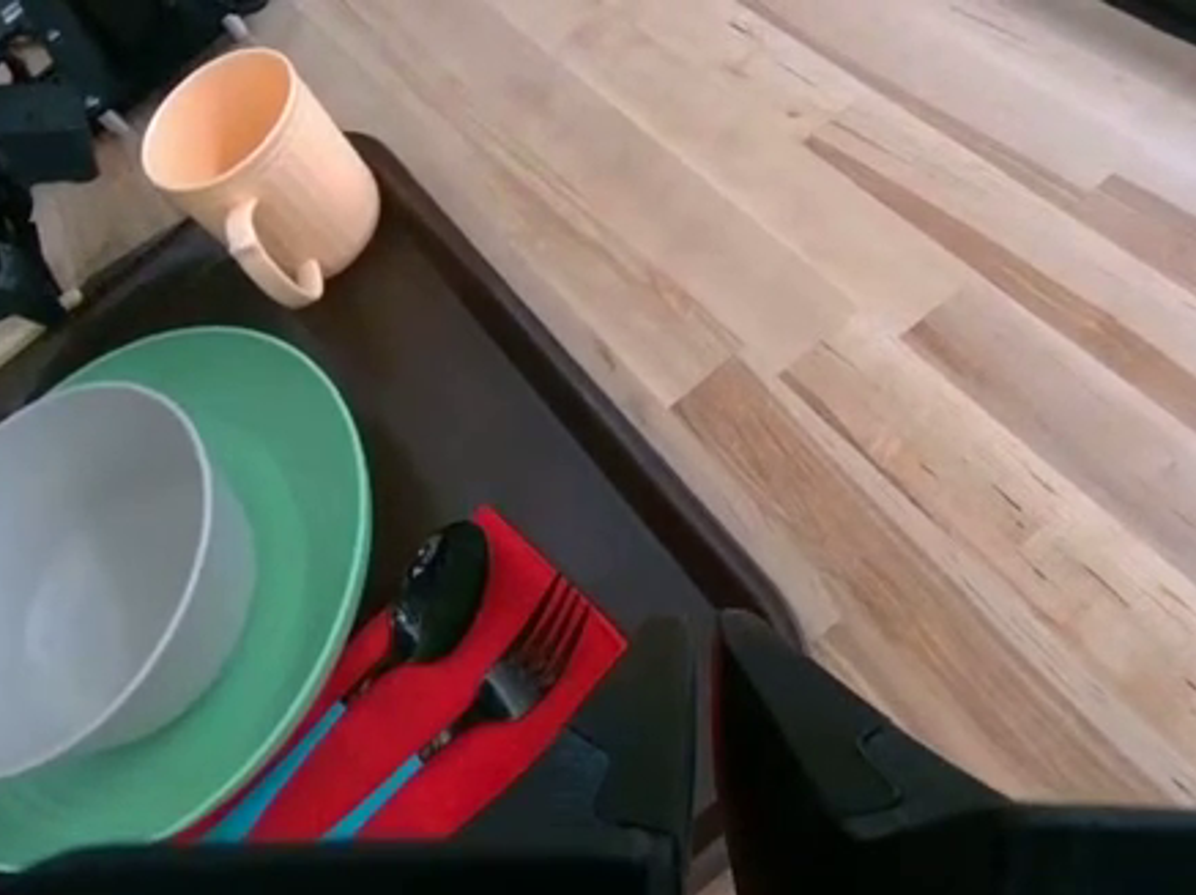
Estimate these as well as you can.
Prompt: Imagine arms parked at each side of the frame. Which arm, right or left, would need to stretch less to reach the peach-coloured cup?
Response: left

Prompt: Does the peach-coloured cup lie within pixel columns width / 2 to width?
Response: no

